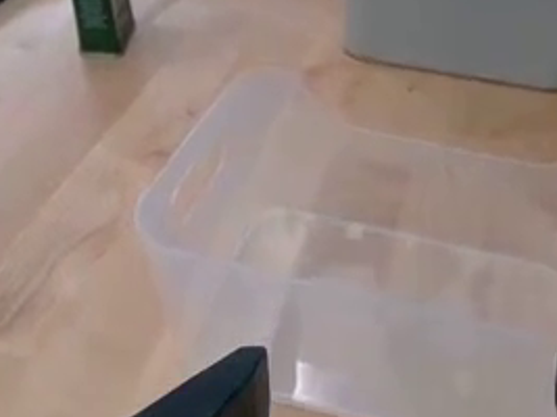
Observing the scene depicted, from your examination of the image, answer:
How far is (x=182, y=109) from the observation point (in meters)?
0.459

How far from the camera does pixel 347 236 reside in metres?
0.362

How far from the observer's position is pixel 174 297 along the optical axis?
262 mm

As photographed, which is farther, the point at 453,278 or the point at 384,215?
the point at 384,215

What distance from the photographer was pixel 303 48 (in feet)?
1.744

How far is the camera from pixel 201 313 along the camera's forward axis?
0.269 m

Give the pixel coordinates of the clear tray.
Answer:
(399, 282)

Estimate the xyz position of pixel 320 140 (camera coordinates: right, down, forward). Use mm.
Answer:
(28, -42, 435)

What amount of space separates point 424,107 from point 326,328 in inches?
9.96

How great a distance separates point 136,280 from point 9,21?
30.6 centimetres

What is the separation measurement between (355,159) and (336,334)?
0.589 ft

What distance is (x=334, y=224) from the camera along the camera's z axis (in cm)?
37.0

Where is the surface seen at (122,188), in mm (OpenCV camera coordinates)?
(-86, -10, 391)

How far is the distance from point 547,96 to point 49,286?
1.189ft

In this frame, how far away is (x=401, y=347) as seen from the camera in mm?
254

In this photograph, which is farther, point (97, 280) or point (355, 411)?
point (97, 280)

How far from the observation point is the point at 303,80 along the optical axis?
494 millimetres

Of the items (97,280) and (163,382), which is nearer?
(163,382)
